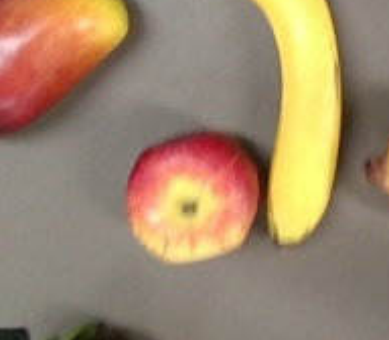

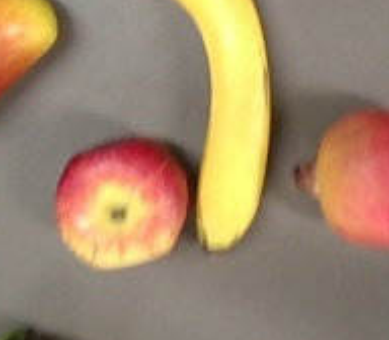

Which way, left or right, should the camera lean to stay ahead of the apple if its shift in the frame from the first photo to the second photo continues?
Left
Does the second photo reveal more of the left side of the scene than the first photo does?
No
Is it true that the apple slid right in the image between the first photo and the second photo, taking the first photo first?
No
